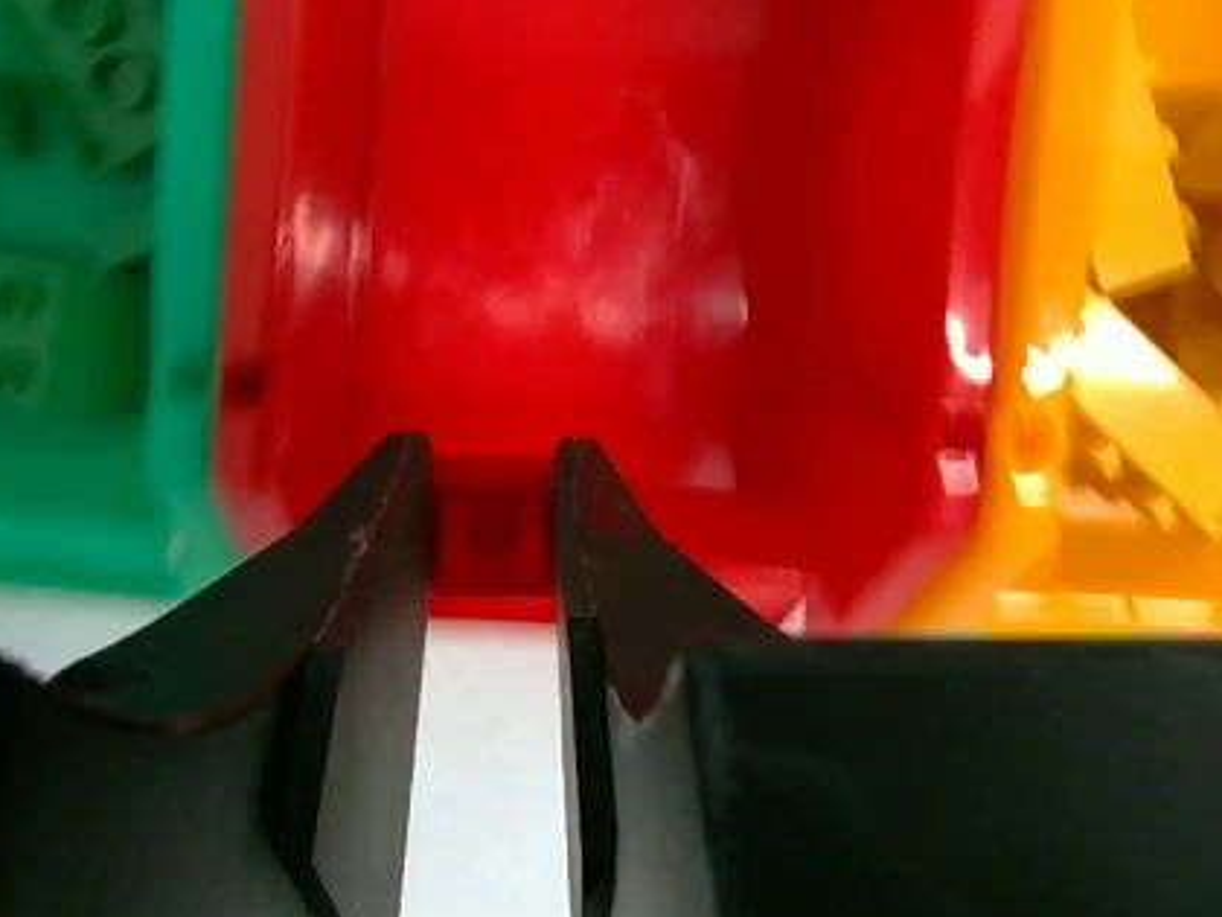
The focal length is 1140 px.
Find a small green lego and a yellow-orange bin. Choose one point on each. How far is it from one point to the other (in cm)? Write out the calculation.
Small green lego: pixel (13, 327), depth ≈ 22.9 cm
Yellow-orange bin: pixel (1220, 449), depth ≈ 22.1 cm
Offset in the image plane ≈ 24.1 cm
Depth offset = 22.9 - 22.1 = 0.8 cm
Total distance = √(offset in the image plane² + depth offset²) = √(24.1² + 0.8²) = 24.1 cm
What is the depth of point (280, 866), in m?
0.077
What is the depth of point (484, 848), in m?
0.262
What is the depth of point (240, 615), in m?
0.088
